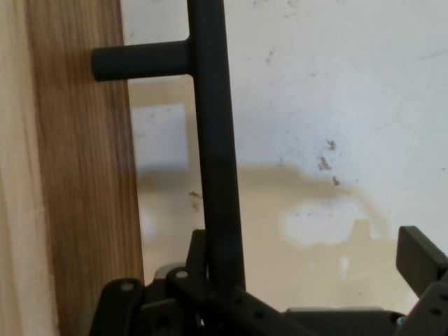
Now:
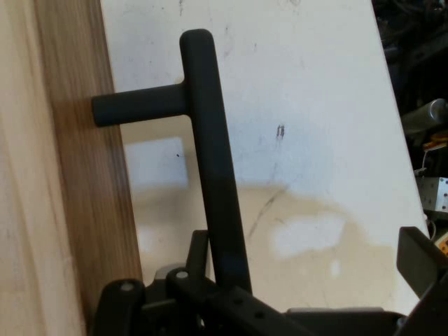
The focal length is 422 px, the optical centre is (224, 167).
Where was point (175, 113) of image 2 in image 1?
moved
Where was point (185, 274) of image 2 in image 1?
on the gripper
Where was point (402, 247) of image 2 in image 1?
on the gripper
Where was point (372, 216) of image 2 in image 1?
out of view
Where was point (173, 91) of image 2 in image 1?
moved
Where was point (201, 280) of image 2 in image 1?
on the gripper
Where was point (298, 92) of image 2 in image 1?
out of view
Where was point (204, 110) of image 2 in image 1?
moved
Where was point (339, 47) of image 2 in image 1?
out of view
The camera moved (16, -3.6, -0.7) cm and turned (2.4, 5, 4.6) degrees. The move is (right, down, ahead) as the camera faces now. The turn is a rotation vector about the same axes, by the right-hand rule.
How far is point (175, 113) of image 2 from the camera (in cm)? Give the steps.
Same point in image 1: it moved, so can't triangulate
Estimated depth ≈ 17.1 cm
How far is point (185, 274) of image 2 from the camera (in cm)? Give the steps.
Same point in image 1: it moves with the camera, so can't triangulate
Estimated depth ≈ 13.1 cm
